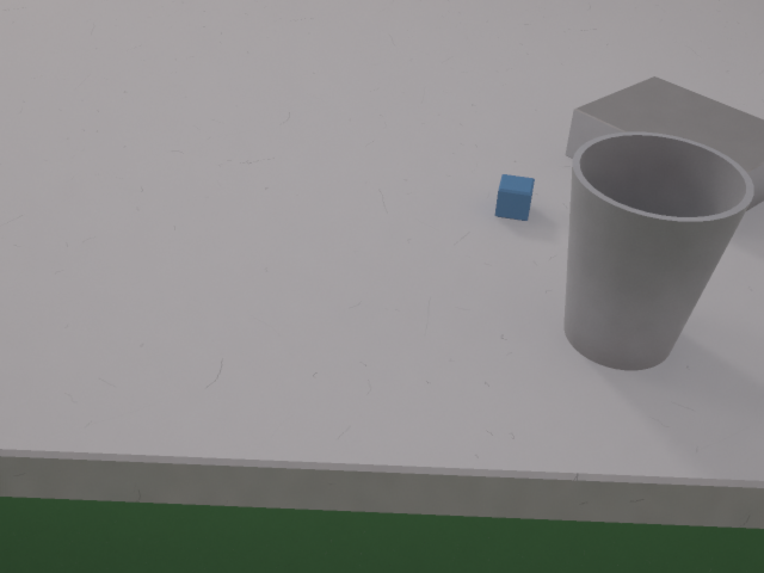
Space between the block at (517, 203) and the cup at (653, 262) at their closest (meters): 0.071
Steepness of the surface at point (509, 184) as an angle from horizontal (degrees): 2
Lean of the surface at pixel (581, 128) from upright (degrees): 0
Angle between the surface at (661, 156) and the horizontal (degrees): 83
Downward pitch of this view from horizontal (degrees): 38
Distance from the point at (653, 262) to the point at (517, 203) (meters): 0.143
